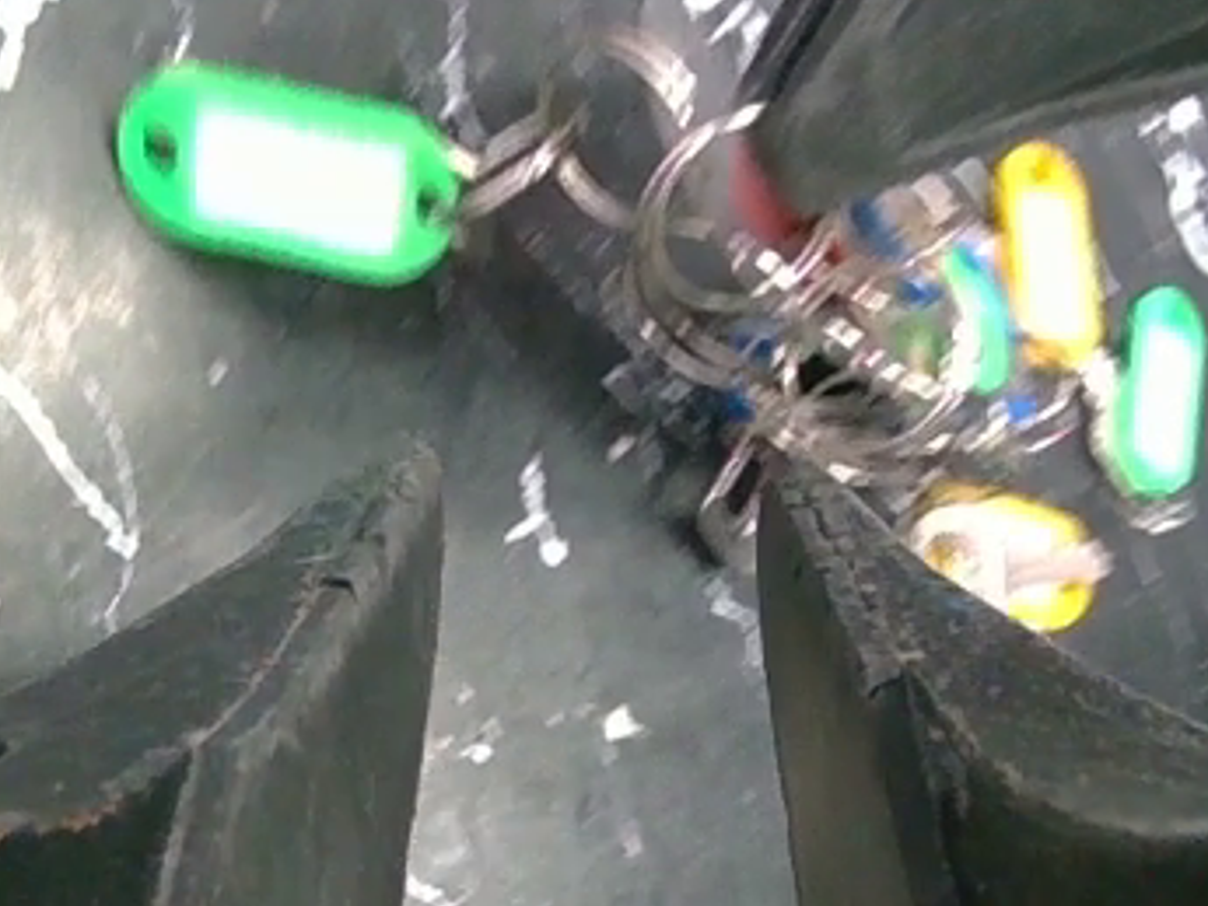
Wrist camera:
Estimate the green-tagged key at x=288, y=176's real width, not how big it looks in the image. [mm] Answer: 24
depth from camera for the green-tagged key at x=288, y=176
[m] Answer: 0.204
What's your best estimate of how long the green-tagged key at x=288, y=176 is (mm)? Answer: 48
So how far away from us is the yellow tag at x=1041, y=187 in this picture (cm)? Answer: 30.7
